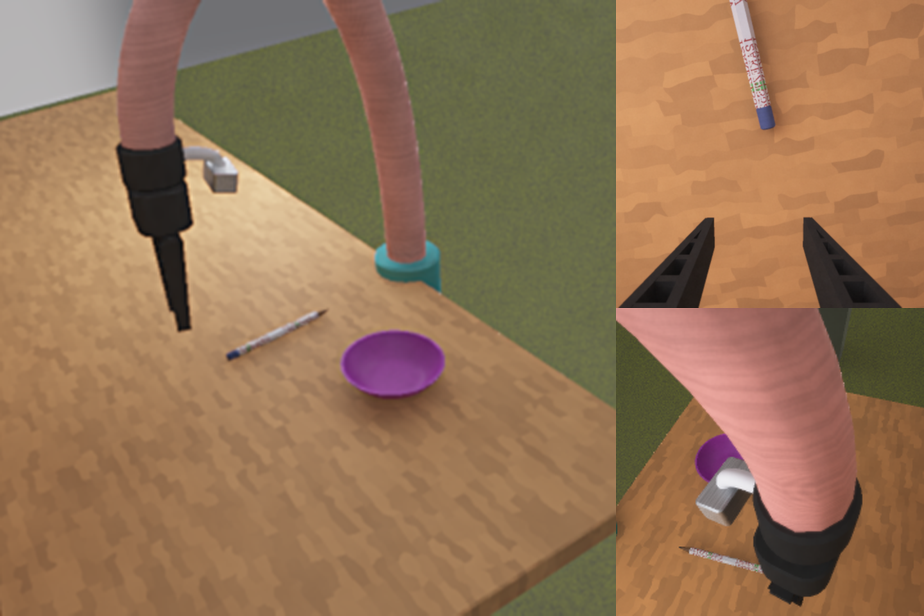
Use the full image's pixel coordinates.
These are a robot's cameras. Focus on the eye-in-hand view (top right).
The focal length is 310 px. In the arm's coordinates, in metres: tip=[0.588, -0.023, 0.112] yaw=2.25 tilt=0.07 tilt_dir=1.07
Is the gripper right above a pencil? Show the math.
Pencil: at (752, 63)
Spot straight below the gripper: (755, 185)
Offset right in the picture ≈ -0.001 m
Offset up in the picture ≈ 0.084 m
Picture right, in the arm's axes = (cos(yaw), sin(yaw)) = (cos(2.25), sin(2.25)) = (-0.628, 0.778)
Picture up, in the arm's axes = (-sin(yaw), cos(yaw)) = (-0.778, -0.628)
Move = offset right · picture right + offset up · picture up = -0.001 · (-0.628, 0.778) + 0.084 · (-0.778, -0.628) = (-0.065, -0.054) m
New position = tip + move = (0.588, -0.023) + (-0.065, -0.054) = (0.523, -0.077) m
Distance to move = √((-0.065)² + (-0.054)²) = 0.085 m
Lined up (within 0.02 m)? 0.085 ≥ 0.02, so no
